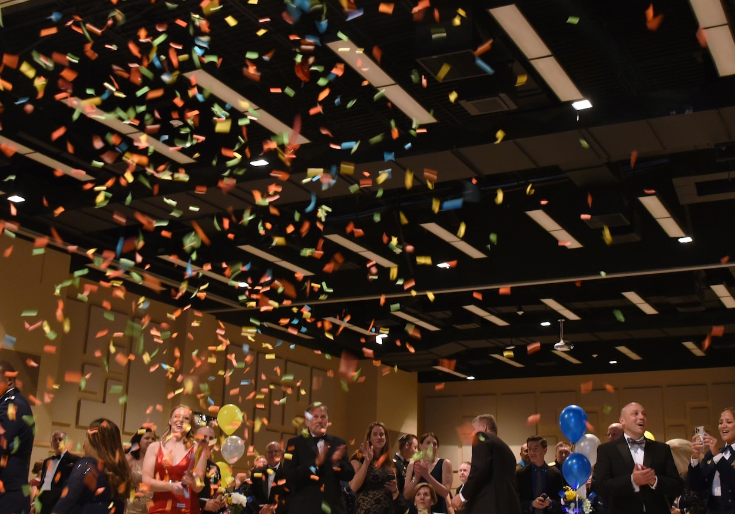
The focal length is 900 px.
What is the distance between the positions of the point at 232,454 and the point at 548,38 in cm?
539

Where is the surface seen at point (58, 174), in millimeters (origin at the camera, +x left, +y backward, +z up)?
(3518, -9956, 937)

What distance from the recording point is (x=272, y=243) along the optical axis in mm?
11523

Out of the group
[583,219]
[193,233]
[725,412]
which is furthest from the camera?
[193,233]

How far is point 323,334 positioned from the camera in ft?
57.4

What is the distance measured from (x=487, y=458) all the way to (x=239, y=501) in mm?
2746

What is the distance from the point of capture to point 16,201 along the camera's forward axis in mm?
9974

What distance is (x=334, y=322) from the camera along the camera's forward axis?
1605 centimetres

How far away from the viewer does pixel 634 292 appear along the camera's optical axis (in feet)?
45.6

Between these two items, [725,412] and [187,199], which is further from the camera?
[187,199]

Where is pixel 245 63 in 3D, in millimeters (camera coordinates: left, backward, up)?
(1057, -7719, 1677)

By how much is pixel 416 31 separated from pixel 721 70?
2455 mm

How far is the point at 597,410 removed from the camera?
66.8ft

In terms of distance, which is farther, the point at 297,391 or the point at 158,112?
the point at 297,391

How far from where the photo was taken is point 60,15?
671 cm

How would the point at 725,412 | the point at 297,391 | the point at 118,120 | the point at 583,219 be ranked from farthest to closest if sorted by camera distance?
the point at 297,391 → the point at 583,219 → the point at 118,120 → the point at 725,412

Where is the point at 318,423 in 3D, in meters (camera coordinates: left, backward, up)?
(0.36, -6.60, -1.22)

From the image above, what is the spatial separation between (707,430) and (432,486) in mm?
13867

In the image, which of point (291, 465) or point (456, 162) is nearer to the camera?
point (291, 465)

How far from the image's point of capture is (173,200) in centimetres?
976

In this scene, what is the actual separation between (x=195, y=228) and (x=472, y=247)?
3.48 meters

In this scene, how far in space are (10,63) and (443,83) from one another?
3.68 m

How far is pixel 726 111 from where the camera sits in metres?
7.59
